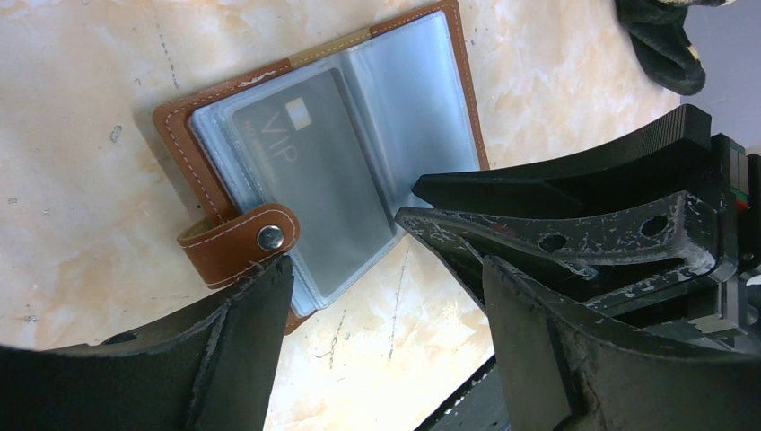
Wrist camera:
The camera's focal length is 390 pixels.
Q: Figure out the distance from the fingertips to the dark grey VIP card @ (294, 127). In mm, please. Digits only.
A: 68
